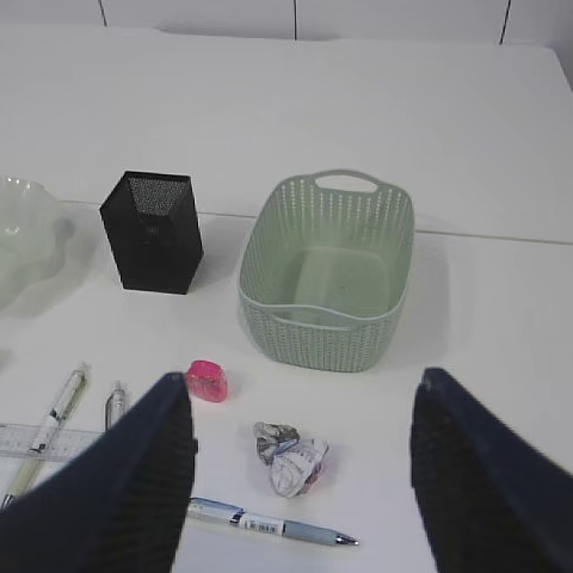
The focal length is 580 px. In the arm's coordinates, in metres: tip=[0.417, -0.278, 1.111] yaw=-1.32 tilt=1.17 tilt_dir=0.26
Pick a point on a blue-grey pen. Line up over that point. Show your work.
Blue-grey pen: pixel (204, 510)
Spot straight below the gripper: below the picture
Gap right in the picture ≈ -0.072 m
Gap up in the picture ≈ 0.104 m
Picture right, in the arm's axes = (cos(yaw), sin(yaw)) = (cos(-1.32), sin(-1.32)) = (0.248, -0.969)
Picture up, in the arm's axes = (-sin(yaw), cos(yaw)) = (0.969, 0.248)
Move = gap right × picture right + gap up × picture up = -0.072 × (0.248, -0.969) + 0.104 × (0.969, 0.248) = (0.083, 0.096) m
New position = tip + move = (0.417, -0.278) + (0.083, 0.096) = (0.500, -0.182) m
Length of the move = √(0.083² + 0.096²) = 0.127 m
Lined up before the move (within 0.02 m)? 0.127 ≥ 0.02, so no
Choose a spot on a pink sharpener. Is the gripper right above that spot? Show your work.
Pink sharpener: pixel (204, 376)
Spot straight below the gripper: below the picture
Gap right in the picture ≈ -0.081 m
Gap up in the picture ≈ 0.212 m
Picture right, in the arm's axes = (cos(yaw), sin(yaw)) = (cos(-1.32), sin(-1.32)) = (0.248, -0.969)
Picture up, in the arm's axes = (-sin(yaw), cos(yaw)) = (0.969, 0.248)
Move = gap right × picture right + gap up × picture up = -0.081 × (0.248, -0.969) + 0.212 × (0.969, 0.248) = (0.185, 0.131) m
New position = tip + move = (0.417, -0.278) + (0.185, 0.131) = (0.602, -0.147) m
Length of the move = √(0.185² + 0.131²) = 0.227 m
Lined up (within 0.02 m)? 0.227 ≥ 0.02, so no
